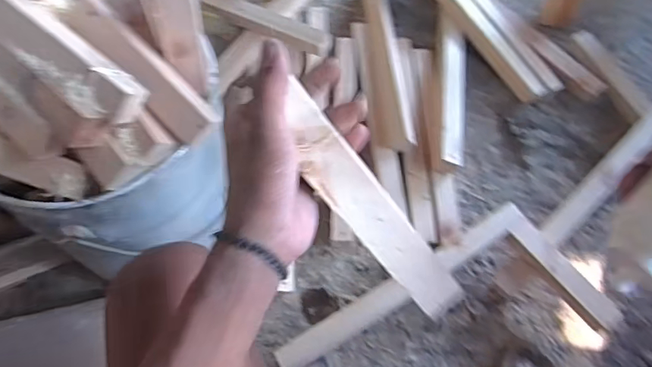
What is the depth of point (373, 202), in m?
0.363
